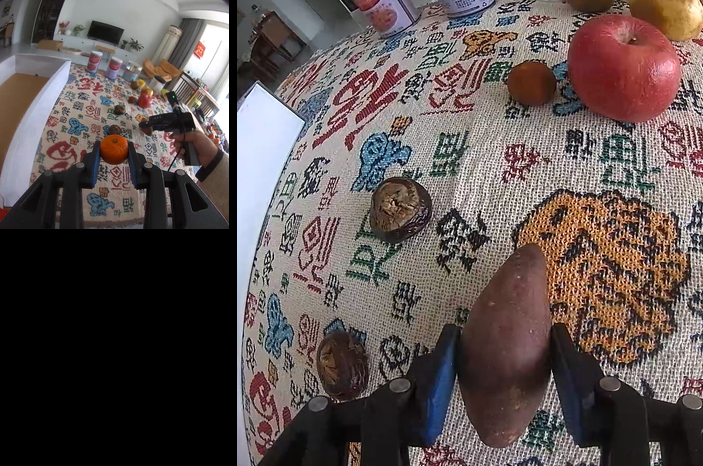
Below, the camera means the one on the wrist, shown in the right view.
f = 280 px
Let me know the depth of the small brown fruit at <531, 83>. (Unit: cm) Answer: About 14.3cm
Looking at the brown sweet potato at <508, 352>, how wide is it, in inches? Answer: About 1.3in
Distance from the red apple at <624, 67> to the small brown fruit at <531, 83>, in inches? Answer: About 2.4in
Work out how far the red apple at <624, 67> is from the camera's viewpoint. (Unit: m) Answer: About 0.099m
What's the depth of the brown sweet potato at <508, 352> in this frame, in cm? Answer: About 9.4cm
